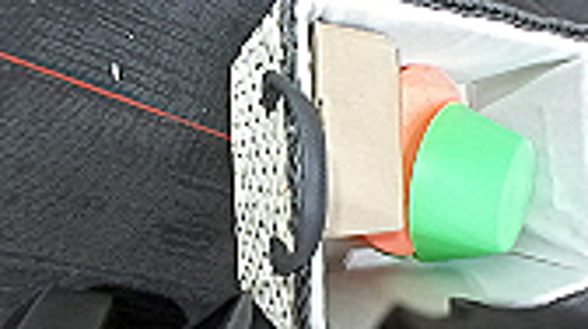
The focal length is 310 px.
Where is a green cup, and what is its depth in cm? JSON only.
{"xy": [474, 166], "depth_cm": 33.0}
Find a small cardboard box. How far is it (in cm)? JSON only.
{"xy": [355, 61], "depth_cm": 25.8}
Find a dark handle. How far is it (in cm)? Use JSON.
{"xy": [288, 260], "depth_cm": 21.3}
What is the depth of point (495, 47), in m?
0.34
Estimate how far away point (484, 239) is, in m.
0.34
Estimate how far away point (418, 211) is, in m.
0.35
